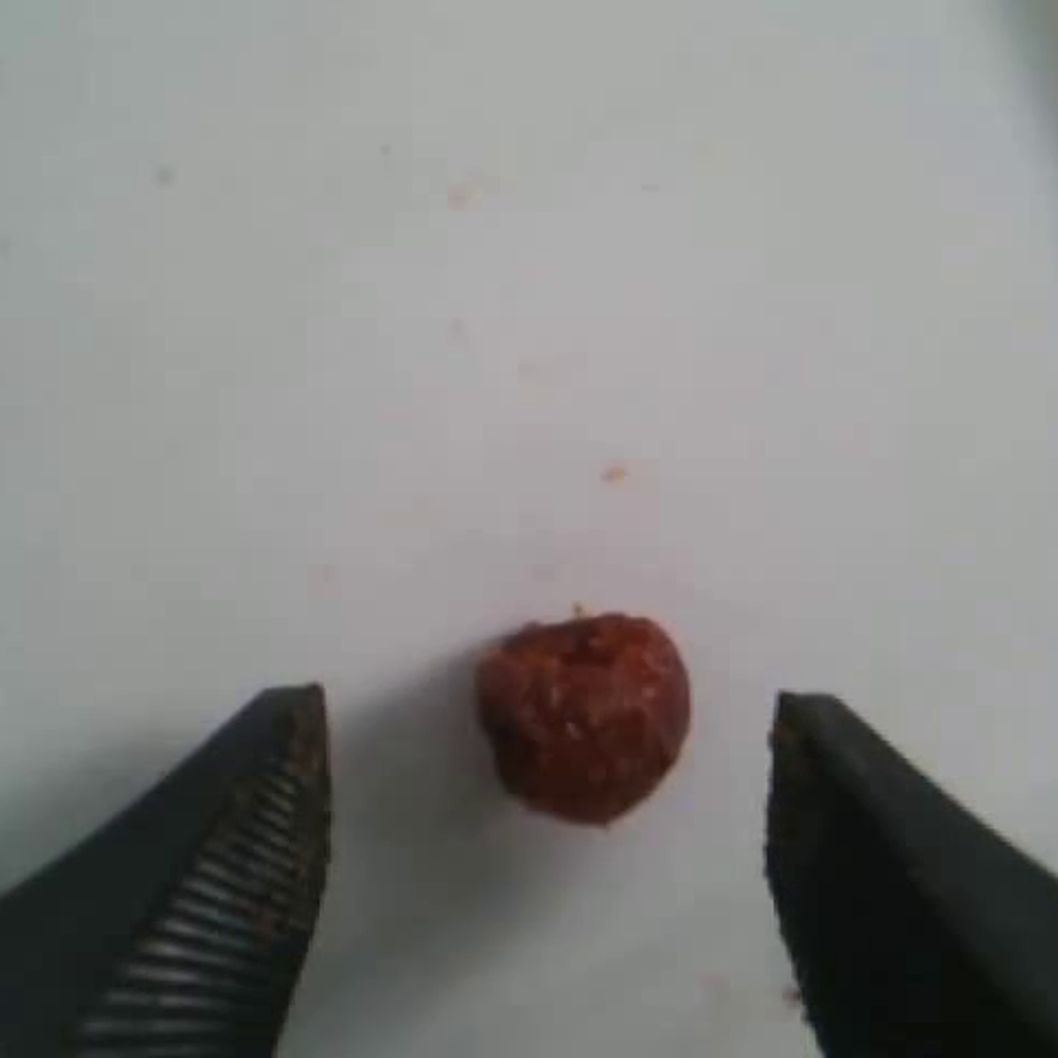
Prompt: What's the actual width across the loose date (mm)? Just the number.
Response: 25

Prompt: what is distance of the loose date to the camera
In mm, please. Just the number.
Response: 119

